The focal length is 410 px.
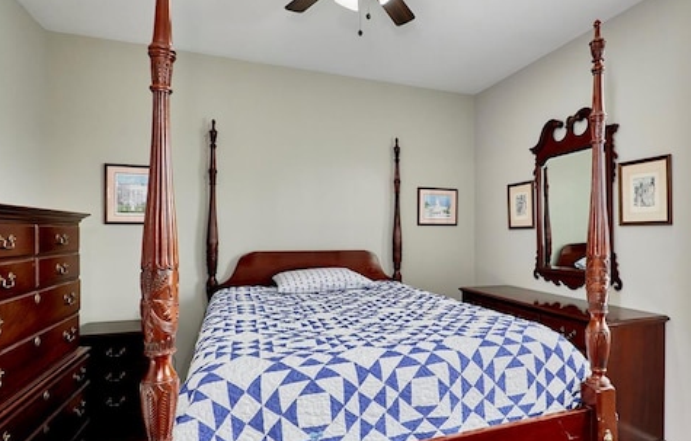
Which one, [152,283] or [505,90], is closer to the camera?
[152,283]

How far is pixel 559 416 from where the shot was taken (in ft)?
5.16

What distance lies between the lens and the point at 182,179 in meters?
3.51

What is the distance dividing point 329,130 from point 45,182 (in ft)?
7.13

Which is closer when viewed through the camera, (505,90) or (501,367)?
(501,367)

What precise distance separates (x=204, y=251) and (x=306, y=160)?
1153mm

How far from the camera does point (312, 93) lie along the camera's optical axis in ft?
12.6

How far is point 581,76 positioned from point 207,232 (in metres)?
3.12

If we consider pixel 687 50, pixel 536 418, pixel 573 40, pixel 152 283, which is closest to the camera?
pixel 152 283

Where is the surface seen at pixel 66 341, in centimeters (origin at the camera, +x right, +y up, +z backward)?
(-140, -62, -225)

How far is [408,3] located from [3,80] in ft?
8.08

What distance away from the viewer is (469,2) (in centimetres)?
260

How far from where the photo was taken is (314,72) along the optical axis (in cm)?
386

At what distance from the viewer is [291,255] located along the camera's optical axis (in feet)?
12.0

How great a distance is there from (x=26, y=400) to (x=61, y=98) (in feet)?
7.72

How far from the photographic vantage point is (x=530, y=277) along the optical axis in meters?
3.40

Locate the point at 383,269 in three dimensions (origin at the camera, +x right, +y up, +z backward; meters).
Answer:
(0.37, -0.47, -3.90)

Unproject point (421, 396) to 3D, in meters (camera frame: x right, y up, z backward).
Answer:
(0.28, -0.64, -1.47)

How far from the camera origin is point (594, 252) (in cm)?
169

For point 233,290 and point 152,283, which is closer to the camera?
point 152,283

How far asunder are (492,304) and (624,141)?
4.86 feet

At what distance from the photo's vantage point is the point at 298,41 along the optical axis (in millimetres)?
3285

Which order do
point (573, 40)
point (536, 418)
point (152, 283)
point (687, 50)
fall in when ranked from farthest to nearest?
point (573, 40), point (687, 50), point (536, 418), point (152, 283)
